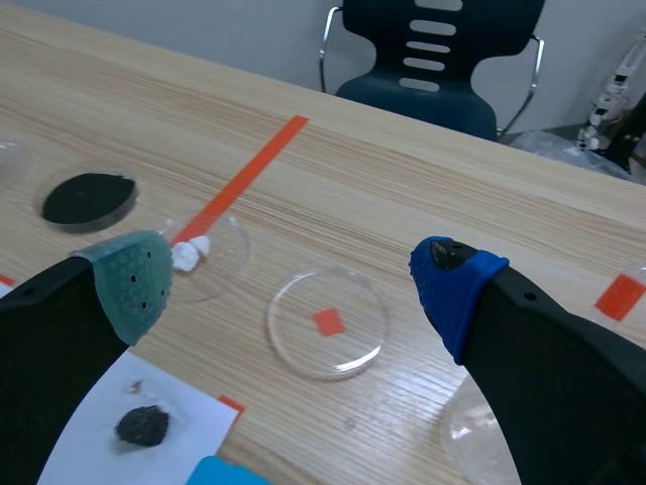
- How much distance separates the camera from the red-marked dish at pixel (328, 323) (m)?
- 0.306 meters
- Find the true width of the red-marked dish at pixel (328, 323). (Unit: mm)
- 93 millimeters
